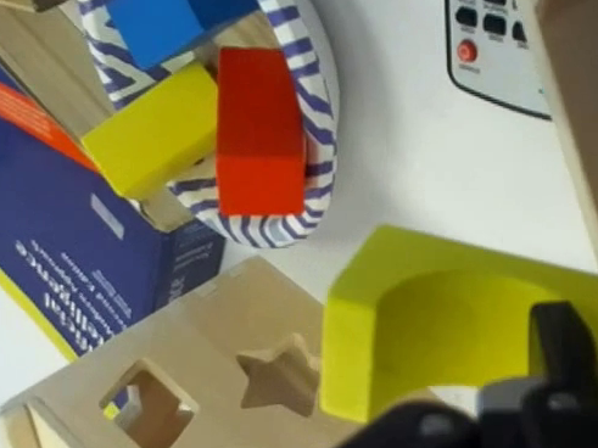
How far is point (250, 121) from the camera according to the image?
0.326 m

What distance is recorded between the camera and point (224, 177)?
12.65 inches

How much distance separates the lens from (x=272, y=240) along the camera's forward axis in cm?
37.7

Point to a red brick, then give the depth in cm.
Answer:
(263, 133), 32.3 cm

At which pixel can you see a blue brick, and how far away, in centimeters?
[178,4], 34.5 centimeters

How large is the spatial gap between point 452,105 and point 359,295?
0.147 metres

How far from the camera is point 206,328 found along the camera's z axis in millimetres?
429

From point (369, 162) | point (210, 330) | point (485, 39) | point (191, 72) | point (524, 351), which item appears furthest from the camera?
point (210, 330)

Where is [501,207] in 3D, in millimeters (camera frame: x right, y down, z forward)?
(71, -6, 307)

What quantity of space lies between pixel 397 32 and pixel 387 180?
0.062 meters

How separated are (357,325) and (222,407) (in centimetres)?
22.6

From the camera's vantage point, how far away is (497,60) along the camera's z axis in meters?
0.261

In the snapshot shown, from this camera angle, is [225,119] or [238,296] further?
[238,296]

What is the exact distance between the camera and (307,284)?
43.0cm

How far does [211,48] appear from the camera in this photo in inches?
15.65

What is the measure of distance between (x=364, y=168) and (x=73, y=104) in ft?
0.620

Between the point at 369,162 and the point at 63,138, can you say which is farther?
the point at 63,138

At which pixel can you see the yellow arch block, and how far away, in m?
(458,308), 0.176 m

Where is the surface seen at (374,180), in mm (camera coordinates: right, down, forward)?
(30, -17, 354)

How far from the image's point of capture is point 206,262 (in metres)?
0.487

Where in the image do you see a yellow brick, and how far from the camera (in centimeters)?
(151, 133), 39.6 centimeters
